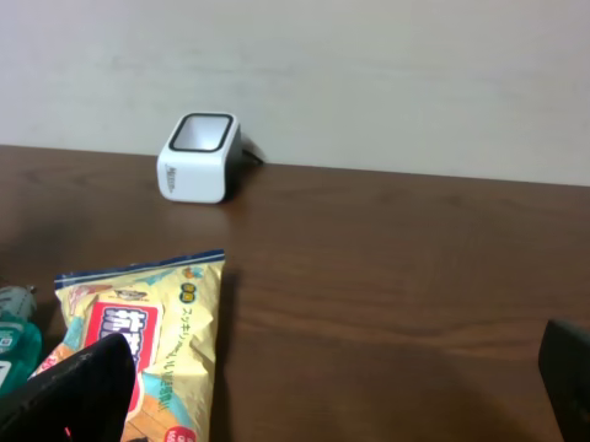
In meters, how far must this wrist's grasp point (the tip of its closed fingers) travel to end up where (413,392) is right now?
0.208

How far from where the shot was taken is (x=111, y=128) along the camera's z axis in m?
0.661

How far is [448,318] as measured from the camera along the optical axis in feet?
1.074

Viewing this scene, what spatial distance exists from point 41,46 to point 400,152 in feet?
1.822

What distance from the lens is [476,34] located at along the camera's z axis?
18.64 inches

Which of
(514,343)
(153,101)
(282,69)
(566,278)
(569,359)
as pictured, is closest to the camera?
(569,359)

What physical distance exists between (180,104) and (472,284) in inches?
18.95

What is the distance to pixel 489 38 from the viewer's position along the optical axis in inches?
18.60

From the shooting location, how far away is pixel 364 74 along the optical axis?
1.730ft

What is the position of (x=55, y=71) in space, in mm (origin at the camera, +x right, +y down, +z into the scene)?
(-363, -228, 635)

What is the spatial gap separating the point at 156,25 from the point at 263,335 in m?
0.465

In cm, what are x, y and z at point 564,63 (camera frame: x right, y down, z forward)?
(33.7, -19.8, 46.7)

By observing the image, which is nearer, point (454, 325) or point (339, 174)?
point (454, 325)

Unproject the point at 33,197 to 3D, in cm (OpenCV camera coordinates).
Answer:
(-33.6, -3.1, 54.2)

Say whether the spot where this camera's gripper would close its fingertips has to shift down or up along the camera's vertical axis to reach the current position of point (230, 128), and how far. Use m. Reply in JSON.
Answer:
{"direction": "up", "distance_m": 0.154}

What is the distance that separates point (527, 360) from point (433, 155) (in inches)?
13.36

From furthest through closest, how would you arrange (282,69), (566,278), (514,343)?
(282,69)
(566,278)
(514,343)

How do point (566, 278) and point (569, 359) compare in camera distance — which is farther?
point (566, 278)

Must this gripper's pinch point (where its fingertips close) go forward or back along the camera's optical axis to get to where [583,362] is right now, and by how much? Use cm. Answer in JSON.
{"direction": "back", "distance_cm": 2.3}

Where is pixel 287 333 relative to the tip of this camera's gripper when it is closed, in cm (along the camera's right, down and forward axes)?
(-1.4, 5.6, 22.7)

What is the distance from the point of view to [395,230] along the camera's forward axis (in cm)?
44.9

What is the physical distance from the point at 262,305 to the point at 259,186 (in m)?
0.239

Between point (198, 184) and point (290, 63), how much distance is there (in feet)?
0.686

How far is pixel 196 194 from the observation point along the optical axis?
1.658 ft

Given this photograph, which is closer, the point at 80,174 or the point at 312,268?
the point at 312,268

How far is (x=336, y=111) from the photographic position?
561mm

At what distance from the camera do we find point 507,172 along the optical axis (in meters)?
0.547
